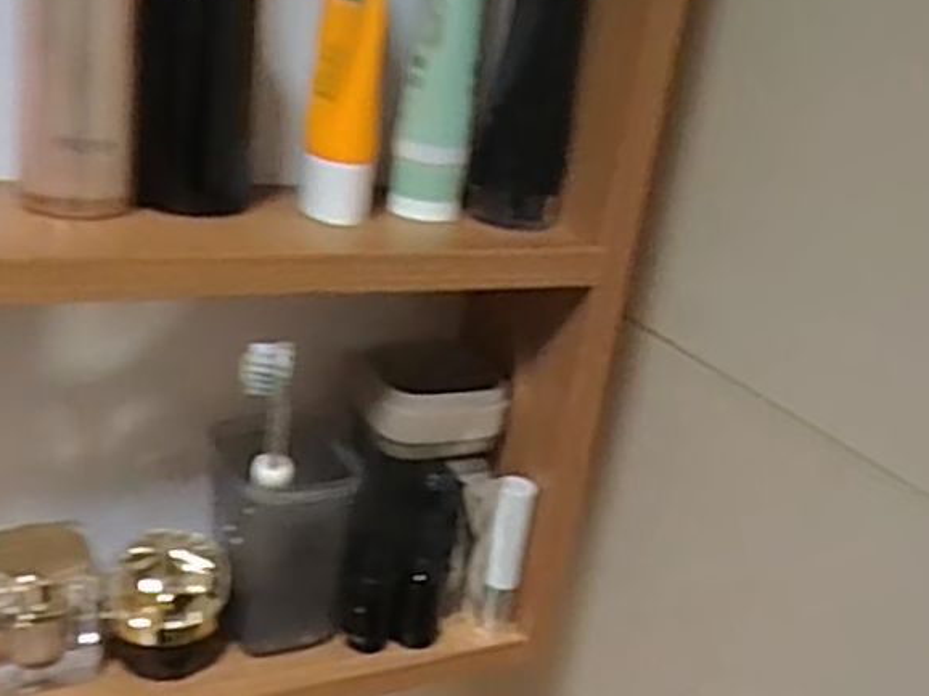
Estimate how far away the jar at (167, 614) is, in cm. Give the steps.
Edges: (165, 528), (165, 681)
Physical span ~ 6.6 cm
Apparent span = 681 - 528 = 153 px
Focal length ~ 1030 px
Depth = focal length * physical span / apparent span = 1030 * 6.6 / 153 = 44.4 cm
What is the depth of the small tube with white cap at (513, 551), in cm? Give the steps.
Edges: (519, 475), (489, 628)
Physical span ~ 7.4 cm
Apparent span = sqrt((519 - 489)**2 + (628 - 475)**2) = 156 px
Depth = focal length * physical span / apparent span = 1030 * 7.4 / 156 = 48.9 cm
